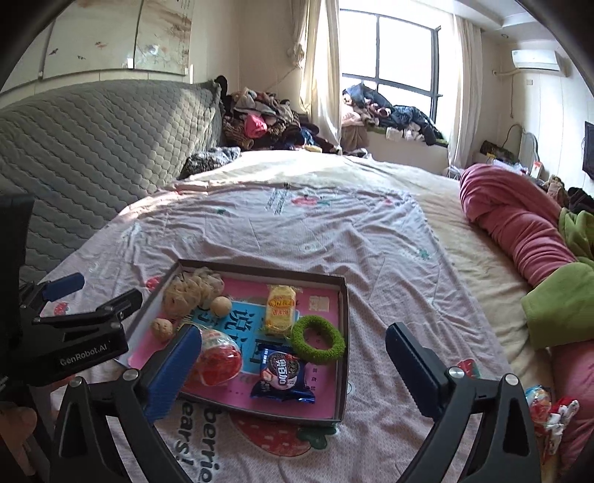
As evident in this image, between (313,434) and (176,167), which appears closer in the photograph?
(313,434)

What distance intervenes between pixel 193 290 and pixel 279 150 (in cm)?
141.1

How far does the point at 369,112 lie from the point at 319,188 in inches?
84.73

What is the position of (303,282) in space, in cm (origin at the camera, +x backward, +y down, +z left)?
(-37.7, 3.8, -1.5)

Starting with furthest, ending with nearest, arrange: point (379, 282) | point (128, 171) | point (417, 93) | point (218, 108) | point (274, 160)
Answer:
point (417, 93), point (218, 108), point (274, 160), point (128, 171), point (379, 282)

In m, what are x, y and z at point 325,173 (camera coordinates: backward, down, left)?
(-0.989, -0.395, -0.138)

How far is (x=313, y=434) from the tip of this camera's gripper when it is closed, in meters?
0.17

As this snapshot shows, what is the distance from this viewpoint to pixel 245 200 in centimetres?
66.0

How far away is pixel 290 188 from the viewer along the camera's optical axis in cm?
76.3

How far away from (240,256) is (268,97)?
189.5cm

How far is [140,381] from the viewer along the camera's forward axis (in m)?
0.06

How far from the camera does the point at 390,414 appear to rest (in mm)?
205

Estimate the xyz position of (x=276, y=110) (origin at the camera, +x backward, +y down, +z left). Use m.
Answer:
(-1.618, -1.254, 0.156)

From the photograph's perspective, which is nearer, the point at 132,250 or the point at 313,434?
the point at 313,434

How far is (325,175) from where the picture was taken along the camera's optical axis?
96.6 cm

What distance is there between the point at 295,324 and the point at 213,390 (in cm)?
13.7

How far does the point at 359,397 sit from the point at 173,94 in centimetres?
147.6

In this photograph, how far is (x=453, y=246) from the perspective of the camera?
51.1 cm

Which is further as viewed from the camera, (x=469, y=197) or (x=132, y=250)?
(x=469, y=197)

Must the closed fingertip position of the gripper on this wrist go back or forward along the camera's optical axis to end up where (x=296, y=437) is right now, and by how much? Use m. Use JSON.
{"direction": "forward", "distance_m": 0.064}

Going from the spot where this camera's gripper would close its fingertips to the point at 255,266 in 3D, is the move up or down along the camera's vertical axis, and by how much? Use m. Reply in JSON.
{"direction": "up", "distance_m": 0.025}

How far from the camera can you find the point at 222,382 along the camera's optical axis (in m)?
0.22

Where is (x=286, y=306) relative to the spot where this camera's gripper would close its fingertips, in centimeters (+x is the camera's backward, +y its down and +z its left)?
(-18.5, 2.9, 1.3)

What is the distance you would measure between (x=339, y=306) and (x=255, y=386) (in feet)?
0.58

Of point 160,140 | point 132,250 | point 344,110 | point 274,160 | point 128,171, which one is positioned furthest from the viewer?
point 344,110

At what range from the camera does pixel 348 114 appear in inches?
81.79

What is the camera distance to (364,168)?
3.733 ft
